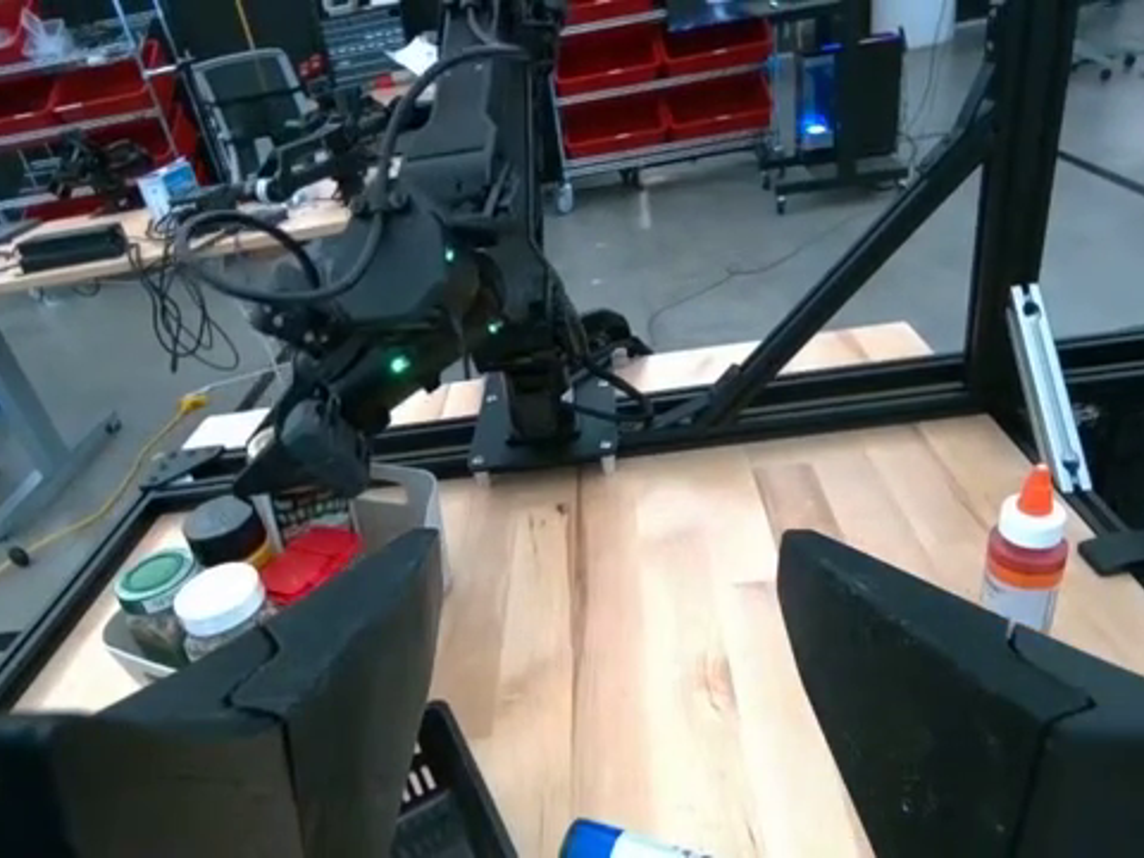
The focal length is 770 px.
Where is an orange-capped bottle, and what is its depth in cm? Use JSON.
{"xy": [1028, 546], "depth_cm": 37.2}
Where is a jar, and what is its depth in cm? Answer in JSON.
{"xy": [148, 585], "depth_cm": 42.8}
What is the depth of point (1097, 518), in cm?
49.9
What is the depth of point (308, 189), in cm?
203.7
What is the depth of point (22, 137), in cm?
380.0
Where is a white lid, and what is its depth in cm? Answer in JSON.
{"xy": [218, 599], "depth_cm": 40.2}
